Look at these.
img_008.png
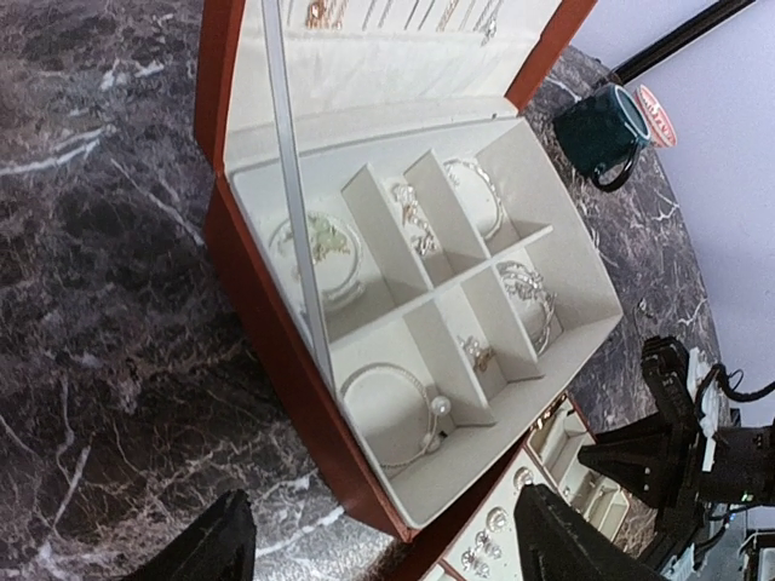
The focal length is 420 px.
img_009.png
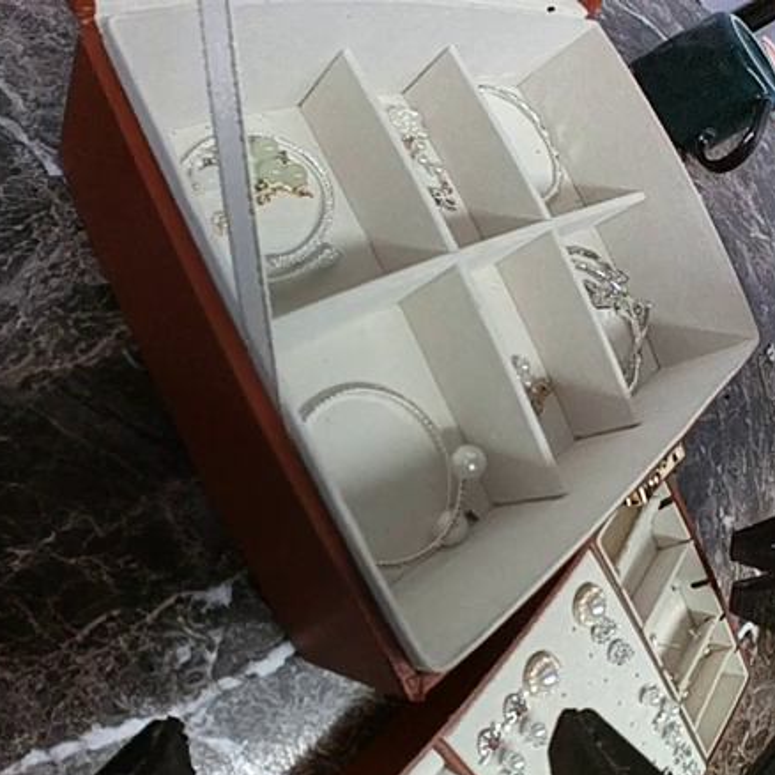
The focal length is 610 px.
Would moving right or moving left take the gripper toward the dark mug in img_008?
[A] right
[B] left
[A] right
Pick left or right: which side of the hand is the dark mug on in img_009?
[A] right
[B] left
[A] right
